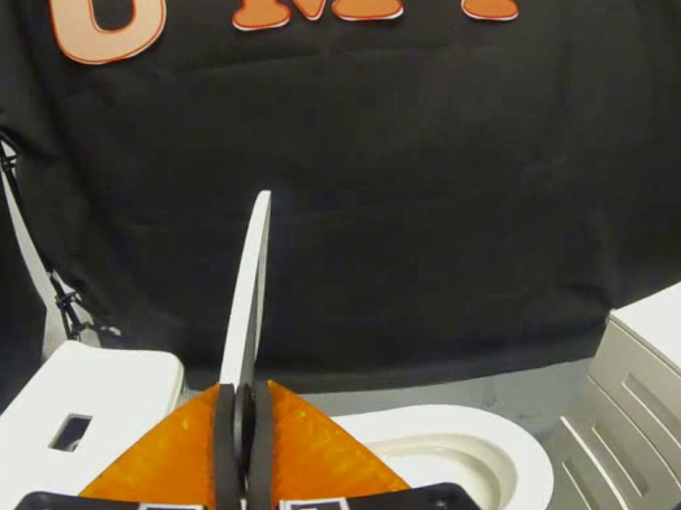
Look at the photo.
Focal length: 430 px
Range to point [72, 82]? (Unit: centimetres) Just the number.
86.9
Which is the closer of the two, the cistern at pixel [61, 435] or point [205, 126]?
cistern at pixel [61, 435]
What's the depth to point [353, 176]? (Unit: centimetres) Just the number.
105.9
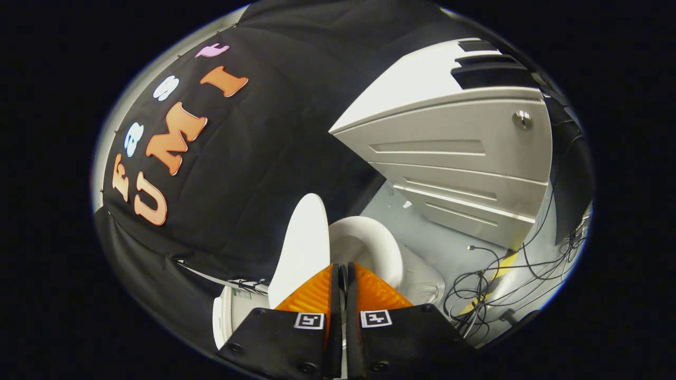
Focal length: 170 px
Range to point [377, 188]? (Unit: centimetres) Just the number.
129.2
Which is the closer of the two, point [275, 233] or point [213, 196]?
point [213, 196]
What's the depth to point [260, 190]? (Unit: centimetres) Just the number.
93.6
